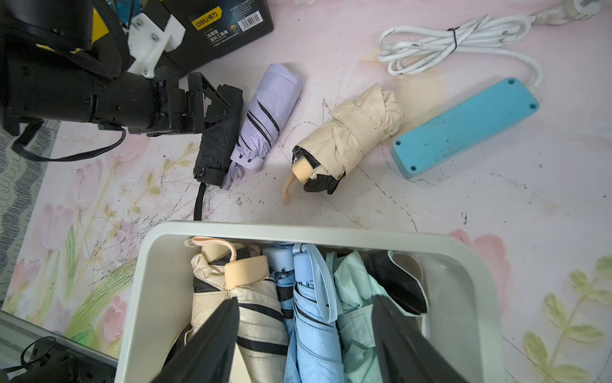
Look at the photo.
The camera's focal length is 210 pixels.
Horizontal move in the image needed to bring the storage box located at (298, 232) to the blue power strip located at (464, 125): right.
Vertical direction in the photo, the beige umbrella located at (353, 132) to the storage box located at (298, 232): down.
With respect to the fingertips, the beige umbrella located at (353, 132) shows up on the right side of the frame.
The vertical direction in the picture that takes the storage box located at (298, 232) to the blue power strip located at (464, 125) is up.
the storage box located at (298, 232) is the destination; in depth from the camera, the blue power strip located at (464, 125) goes closer
In terms of distance from the viewer, the storage box located at (298, 232) is, compared with the beige umbrella located at (353, 132), closer.
